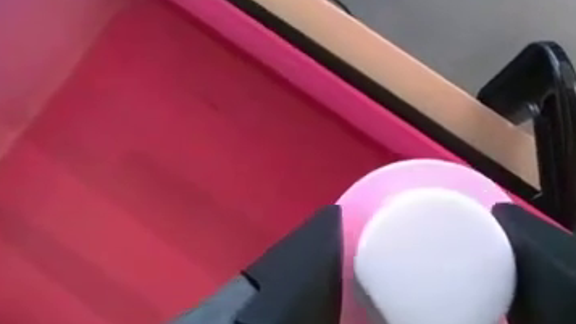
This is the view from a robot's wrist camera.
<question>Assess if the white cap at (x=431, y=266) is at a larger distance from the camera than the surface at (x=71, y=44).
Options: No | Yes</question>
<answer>No</answer>
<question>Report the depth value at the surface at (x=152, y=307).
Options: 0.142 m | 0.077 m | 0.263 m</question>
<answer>0.263 m</answer>
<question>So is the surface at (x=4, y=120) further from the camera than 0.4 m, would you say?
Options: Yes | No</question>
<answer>No</answer>
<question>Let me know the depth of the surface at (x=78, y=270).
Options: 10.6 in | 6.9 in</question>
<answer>10.6 in</answer>
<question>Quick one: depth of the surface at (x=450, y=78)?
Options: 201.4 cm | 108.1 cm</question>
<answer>108.1 cm</answer>
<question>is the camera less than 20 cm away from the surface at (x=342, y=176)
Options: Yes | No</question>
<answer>No</answer>
